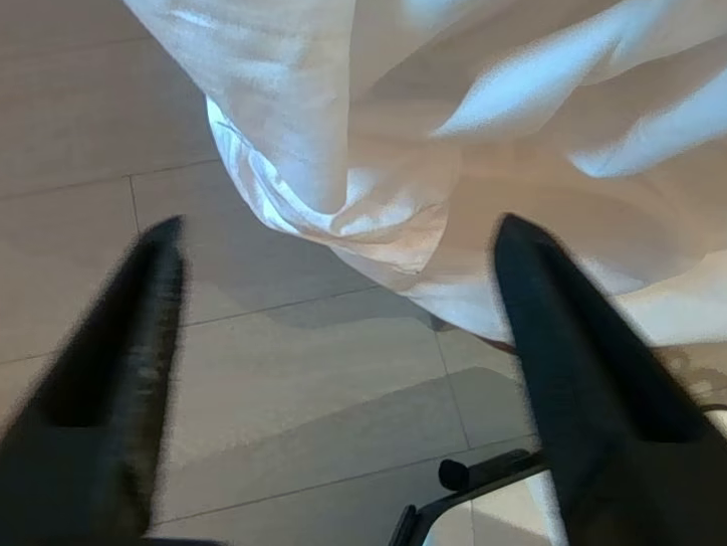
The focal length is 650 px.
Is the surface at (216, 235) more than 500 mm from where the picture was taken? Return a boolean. true
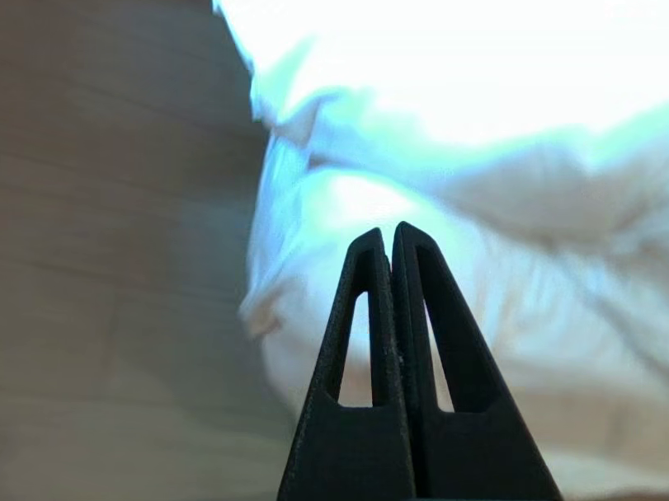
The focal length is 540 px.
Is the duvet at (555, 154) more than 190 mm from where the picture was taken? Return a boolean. true
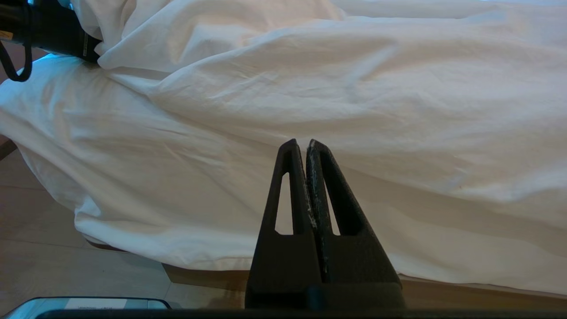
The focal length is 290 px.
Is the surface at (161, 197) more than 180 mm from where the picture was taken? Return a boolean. true
